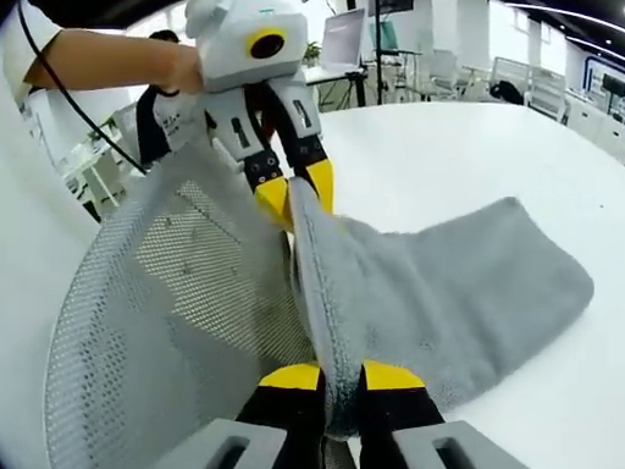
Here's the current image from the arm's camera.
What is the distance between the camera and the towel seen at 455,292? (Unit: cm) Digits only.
22.4
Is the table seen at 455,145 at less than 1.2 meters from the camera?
Yep
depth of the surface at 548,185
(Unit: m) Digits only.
0.346
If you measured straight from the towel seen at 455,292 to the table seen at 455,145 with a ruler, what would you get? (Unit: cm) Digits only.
41.5
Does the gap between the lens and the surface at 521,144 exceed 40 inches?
Nope
